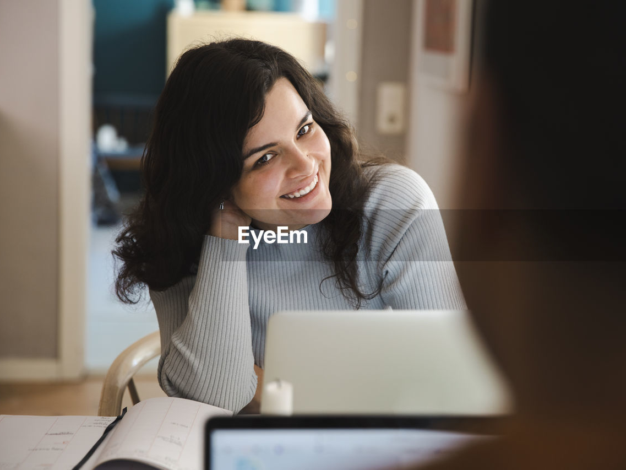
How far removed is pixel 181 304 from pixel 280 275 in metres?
0.15

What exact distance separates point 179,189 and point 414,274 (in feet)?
1.10

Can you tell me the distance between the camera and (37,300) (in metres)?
2.06

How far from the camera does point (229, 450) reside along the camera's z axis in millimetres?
303

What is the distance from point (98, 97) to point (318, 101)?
421cm

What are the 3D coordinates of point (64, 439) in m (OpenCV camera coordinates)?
(-0.23, 0.19, 0.61)

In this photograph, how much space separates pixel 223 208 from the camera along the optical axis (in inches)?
36.6

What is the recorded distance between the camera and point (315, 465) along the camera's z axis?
0.30m

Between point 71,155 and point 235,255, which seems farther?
point 71,155

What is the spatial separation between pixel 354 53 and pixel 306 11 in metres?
2.84

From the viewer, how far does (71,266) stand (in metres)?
2.07

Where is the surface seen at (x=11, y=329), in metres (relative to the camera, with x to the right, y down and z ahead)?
(-0.95, 0.30, 2.06)

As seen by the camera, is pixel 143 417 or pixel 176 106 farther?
pixel 176 106

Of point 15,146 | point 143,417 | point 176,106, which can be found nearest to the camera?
point 143,417

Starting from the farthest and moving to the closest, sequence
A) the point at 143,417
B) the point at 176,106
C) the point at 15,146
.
1. the point at 15,146
2. the point at 176,106
3. the point at 143,417

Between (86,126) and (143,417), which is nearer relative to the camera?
(143,417)

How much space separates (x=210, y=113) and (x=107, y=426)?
1.25 feet

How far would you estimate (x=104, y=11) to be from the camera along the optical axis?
4694 mm

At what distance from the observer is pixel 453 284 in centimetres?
21

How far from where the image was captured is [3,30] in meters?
1.91

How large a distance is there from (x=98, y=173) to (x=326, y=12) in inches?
84.9

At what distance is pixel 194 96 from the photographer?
804 millimetres

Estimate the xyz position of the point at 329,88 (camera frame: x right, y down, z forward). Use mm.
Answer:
(61, -534, 2374)
